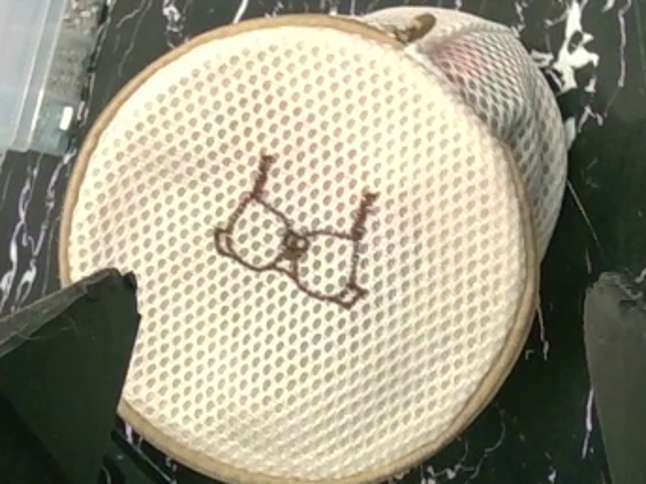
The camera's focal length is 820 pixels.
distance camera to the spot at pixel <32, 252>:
0.687 m
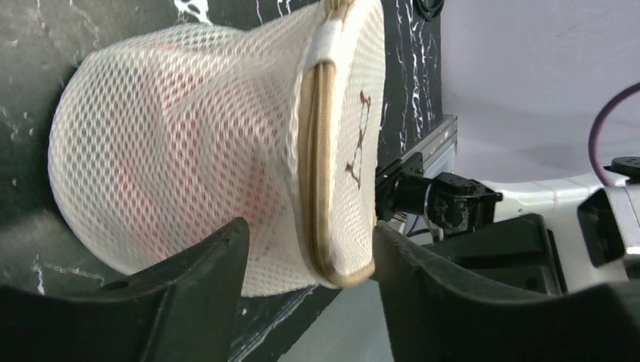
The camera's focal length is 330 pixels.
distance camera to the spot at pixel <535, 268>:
0.206 m
